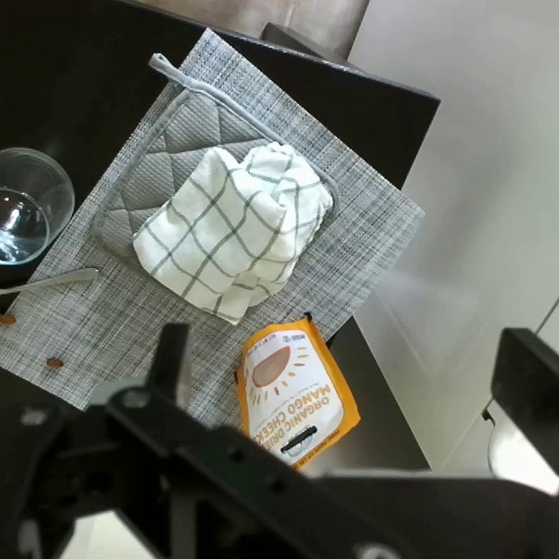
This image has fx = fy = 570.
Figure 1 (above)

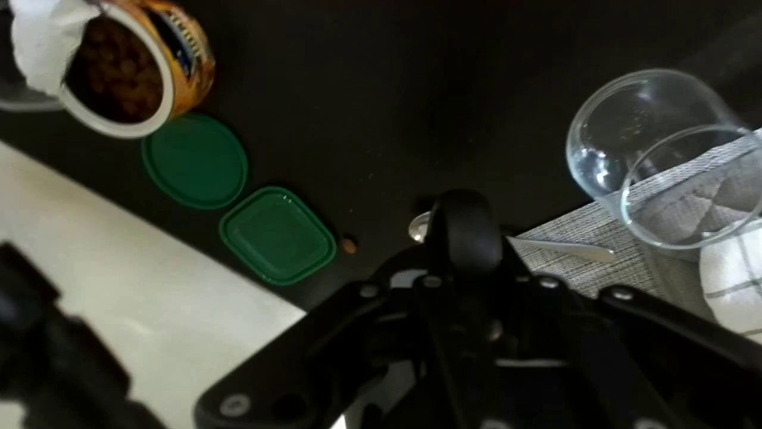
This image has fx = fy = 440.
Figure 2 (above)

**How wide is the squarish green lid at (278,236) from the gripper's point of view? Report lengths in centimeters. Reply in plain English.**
9.3 centimeters wide.

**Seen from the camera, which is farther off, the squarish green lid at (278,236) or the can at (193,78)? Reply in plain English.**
The squarish green lid sits farther back.

